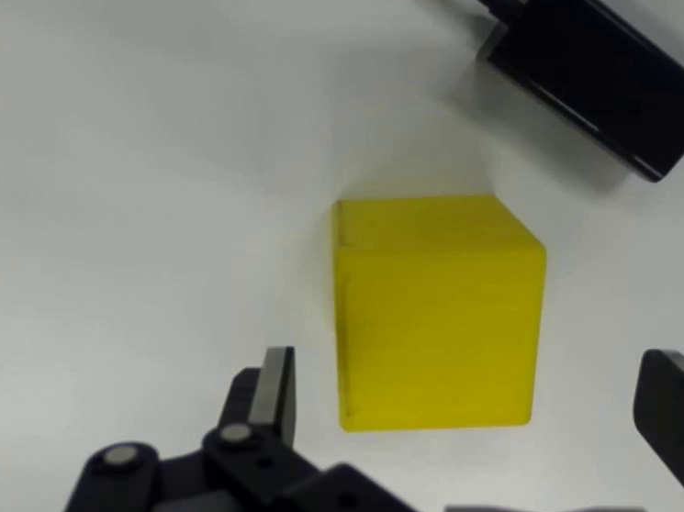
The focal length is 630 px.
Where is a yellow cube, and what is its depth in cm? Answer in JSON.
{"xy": [436, 255], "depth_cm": 14.7}
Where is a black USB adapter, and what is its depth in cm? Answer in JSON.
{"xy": [563, 47], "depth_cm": 16.2}
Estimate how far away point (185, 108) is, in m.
0.179
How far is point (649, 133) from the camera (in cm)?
16.9
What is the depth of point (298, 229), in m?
0.194
